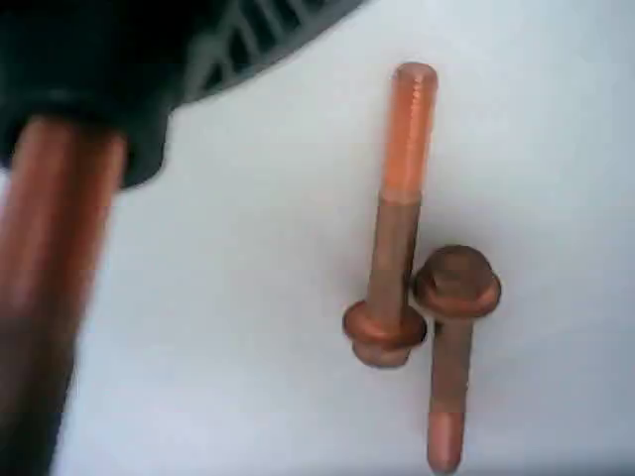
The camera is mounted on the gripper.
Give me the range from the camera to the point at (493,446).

0.185 metres.

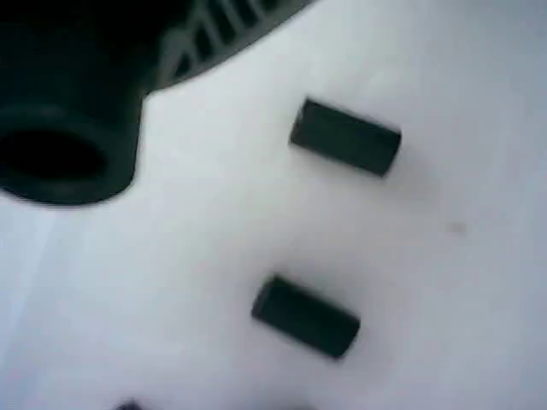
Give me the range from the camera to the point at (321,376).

0.279 metres.

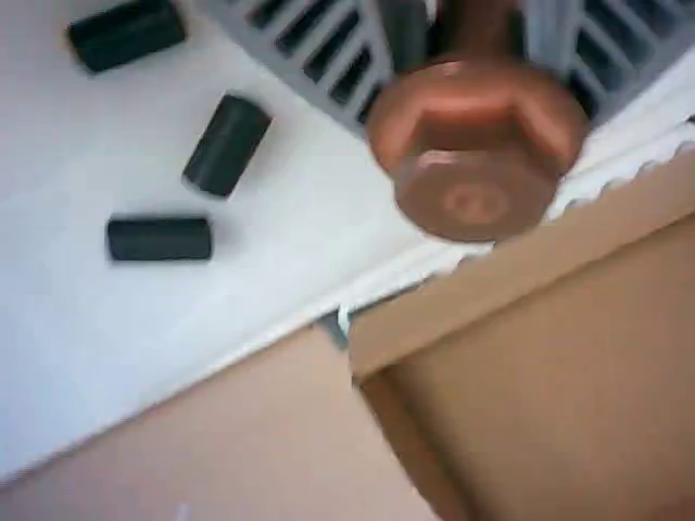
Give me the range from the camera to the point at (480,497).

0.304 metres.

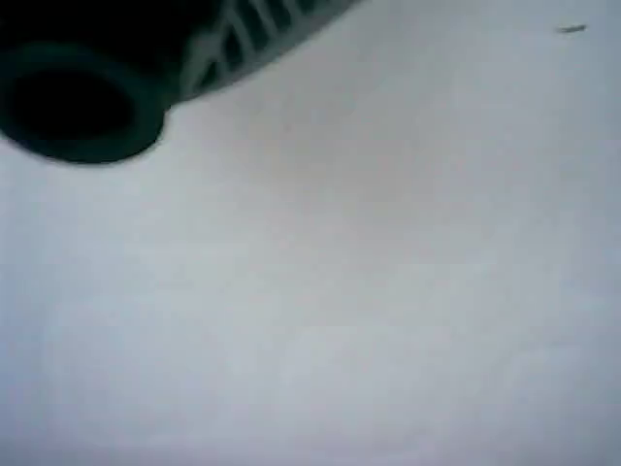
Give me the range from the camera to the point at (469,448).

0.193 metres.

